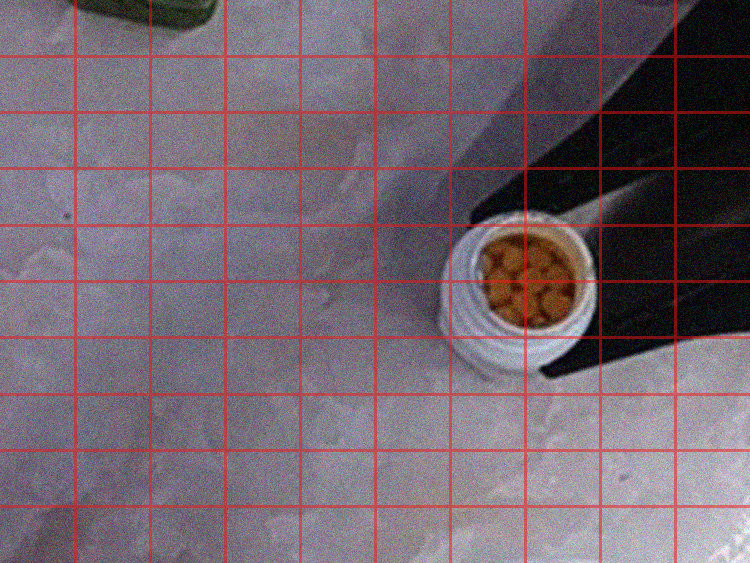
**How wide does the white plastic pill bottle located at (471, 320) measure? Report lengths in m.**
0.028 m

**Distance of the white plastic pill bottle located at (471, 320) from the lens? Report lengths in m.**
0.180 m

